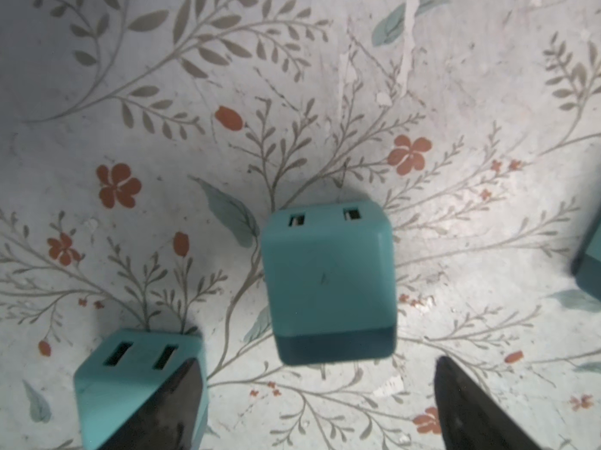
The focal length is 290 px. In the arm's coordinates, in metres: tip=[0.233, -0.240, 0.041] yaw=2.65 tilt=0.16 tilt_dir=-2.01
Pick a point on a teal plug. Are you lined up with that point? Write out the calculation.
Teal plug: at (328, 281)
Where the gripper would land: (315, 364)
Error right in the image: about 0.005 m
Error up in the image: about 0.030 m
Image right, in the arm's axes = (cos(yaw), sin(yaw)) = (cos(2.65), sin(2.65)) = (-0.882, 0.472)
Image up, in the arm's axes = (-sin(yaw), cos(yaw)) = (-0.472, -0.882)
Move = error right * image right + error up * image up = 0.005 * (-0.882, 0.472) + 0.030 * (-0.472, -0.882) = (-0.019, -0.024) m
New position = tip + move = (0.233, -0.240) + (-0.019, -0.024) = (0.214, -0.264) m
Length of the move = sqrt((-0.019)^2 + (-0.024)^2) = 0.031 m
Lined up (within 0.02 m)? 0.031 >= 0.02, so no
